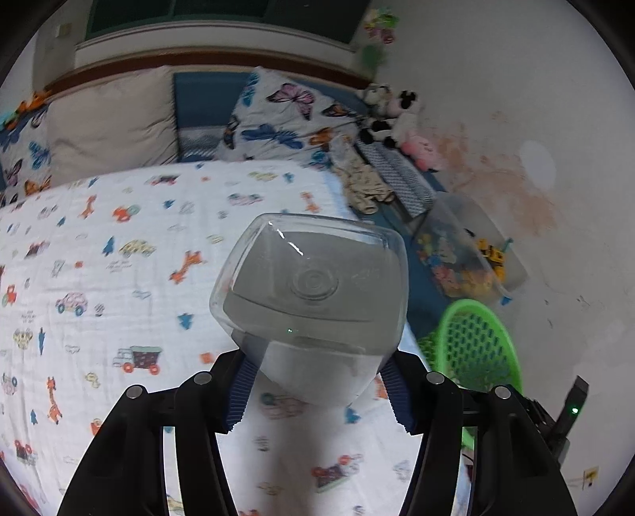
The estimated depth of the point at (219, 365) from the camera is 3.2 inches.
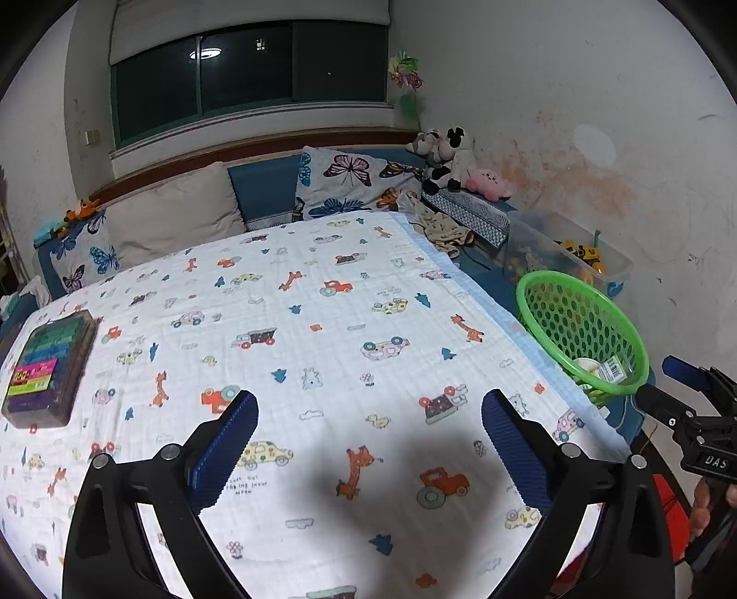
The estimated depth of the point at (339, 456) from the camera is 8.5 inches.
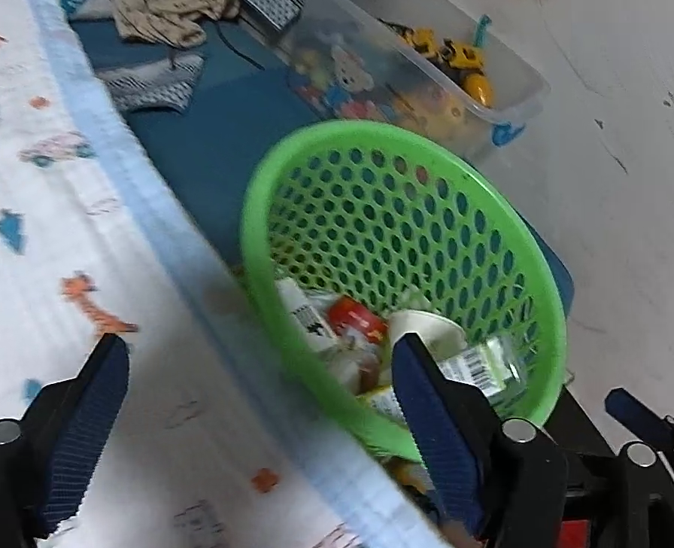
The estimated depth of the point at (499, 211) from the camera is 15.7 inches.
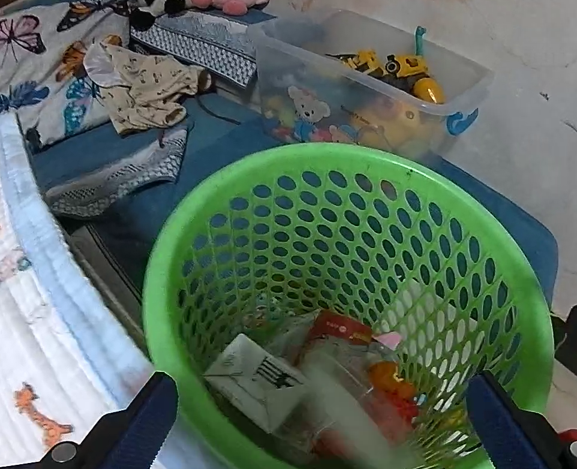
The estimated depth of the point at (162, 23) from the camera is 37.2 inches.
